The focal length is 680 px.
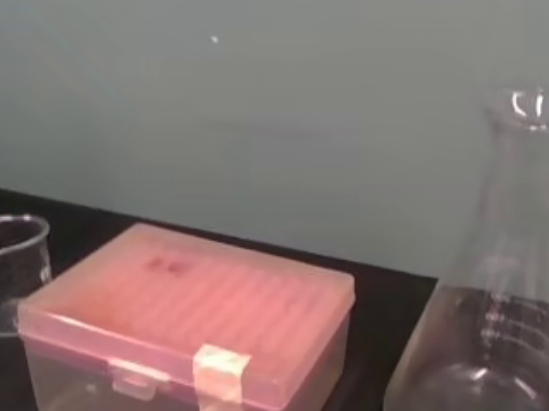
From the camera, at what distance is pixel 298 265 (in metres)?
0.318

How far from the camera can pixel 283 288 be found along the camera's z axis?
0.993ft

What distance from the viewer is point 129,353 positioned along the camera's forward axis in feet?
0.869

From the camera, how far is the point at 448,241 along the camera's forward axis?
0.679 m

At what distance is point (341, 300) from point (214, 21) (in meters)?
0.454

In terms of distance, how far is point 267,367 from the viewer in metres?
0.251

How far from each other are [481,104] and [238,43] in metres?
0.245

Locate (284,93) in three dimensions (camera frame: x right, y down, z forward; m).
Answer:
(0.012, -0.112, 0.682)

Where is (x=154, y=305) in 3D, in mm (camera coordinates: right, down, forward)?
(-49, 42, 291)

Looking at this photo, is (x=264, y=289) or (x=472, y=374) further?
(x=264, y=289)

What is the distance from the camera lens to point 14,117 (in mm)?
830

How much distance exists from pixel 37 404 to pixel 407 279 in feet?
0.690

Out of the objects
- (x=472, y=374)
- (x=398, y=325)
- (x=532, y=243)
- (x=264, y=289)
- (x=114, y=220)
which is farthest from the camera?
(x=114, y=220)

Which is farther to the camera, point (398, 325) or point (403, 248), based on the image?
point (403, 248)

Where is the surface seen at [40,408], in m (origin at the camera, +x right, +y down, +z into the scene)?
(-0.099, 0.087, 0.305)

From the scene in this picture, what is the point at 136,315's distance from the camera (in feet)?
0.929

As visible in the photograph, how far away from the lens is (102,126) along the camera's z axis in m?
0.787

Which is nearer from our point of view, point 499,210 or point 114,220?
point 499,210

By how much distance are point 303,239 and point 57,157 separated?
0.310 m

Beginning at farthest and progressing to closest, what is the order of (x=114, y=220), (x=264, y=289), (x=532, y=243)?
(x=114, y=220) > (x=264, y=289) > (x=532, y=243)

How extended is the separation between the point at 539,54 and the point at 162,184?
16.99 inches

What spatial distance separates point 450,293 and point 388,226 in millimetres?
443

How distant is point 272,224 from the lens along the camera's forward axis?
754 millimetres
